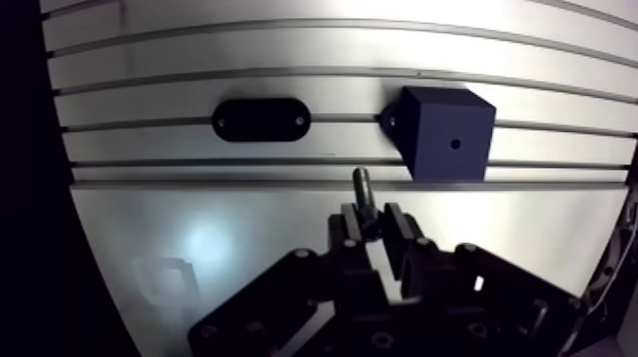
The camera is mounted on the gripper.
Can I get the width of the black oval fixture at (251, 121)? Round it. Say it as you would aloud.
Four centimetres
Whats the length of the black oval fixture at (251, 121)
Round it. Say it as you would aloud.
Ten centimetres
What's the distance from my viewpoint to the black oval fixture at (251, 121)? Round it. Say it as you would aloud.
Thirty-six centimetres
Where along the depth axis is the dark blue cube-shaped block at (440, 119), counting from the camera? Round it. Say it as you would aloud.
Thirty centimetres
